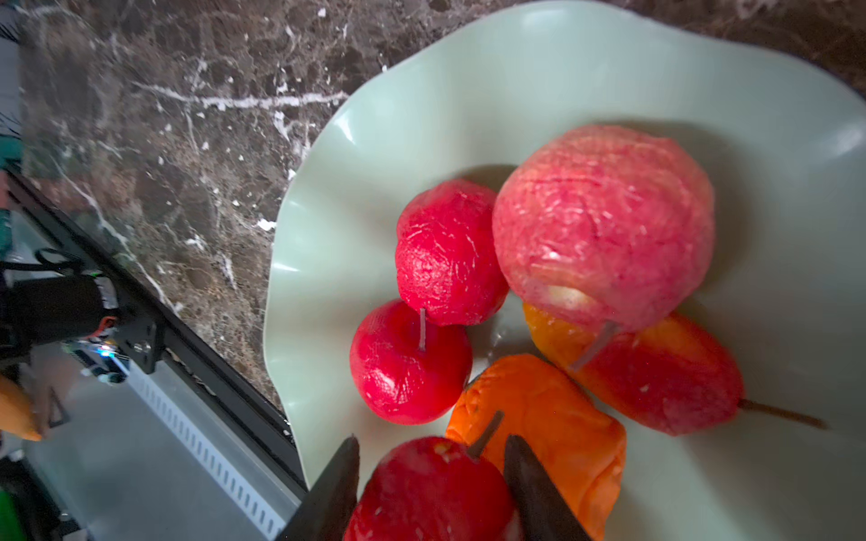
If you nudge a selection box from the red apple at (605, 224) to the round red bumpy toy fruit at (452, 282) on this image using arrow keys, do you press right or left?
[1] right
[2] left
2
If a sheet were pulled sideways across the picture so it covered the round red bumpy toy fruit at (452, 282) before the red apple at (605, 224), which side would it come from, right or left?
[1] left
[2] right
1
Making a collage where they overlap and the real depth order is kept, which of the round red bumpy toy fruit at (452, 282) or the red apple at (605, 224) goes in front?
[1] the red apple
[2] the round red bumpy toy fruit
1
